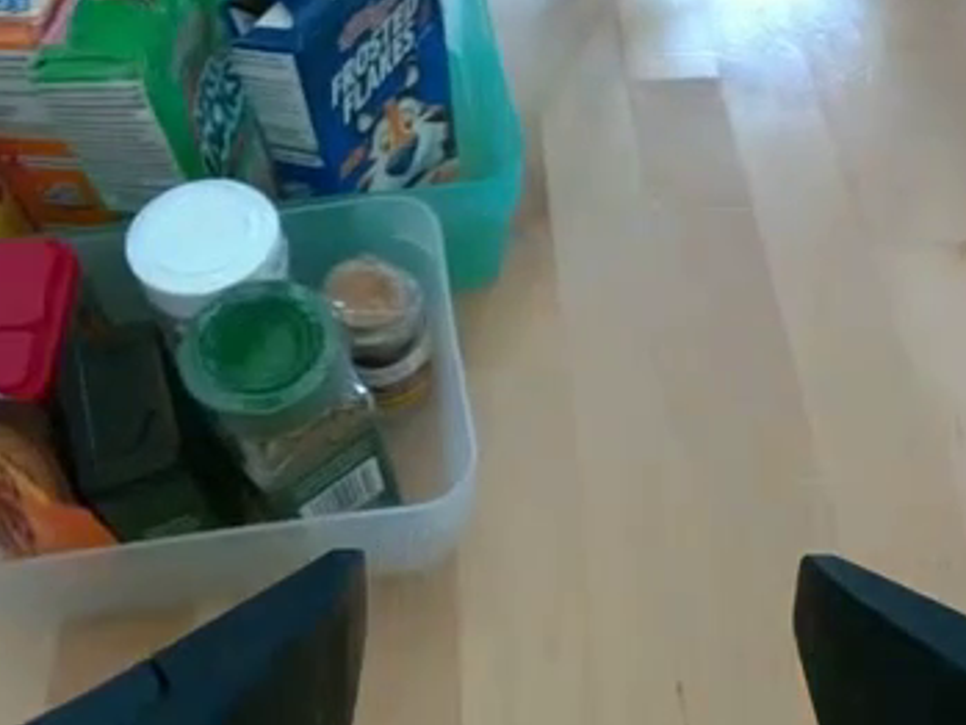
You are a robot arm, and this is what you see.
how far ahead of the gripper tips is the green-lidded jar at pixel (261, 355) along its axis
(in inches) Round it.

About 5 in along the axis.

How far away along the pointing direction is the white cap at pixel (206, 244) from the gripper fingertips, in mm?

Something like 165 mm.

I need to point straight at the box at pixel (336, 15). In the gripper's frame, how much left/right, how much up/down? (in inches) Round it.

It's 2 in to the left and 3 in up.

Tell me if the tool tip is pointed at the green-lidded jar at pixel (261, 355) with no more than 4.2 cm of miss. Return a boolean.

False

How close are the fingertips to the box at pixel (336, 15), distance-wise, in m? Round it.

Something like 0.25 m.

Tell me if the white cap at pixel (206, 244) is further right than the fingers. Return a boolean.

False

